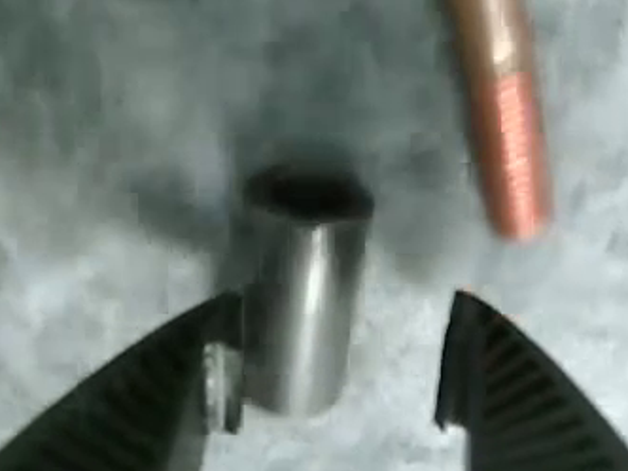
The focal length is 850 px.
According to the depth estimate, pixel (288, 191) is 4.9 inches from the camera.
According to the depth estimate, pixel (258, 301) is 4.8 inches from the camera.
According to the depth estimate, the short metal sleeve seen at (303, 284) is 4.5 inches from the camera.
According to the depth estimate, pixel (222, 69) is 4.5 inches from the camera.
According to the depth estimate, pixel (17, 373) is 5.6 inches from the camera.
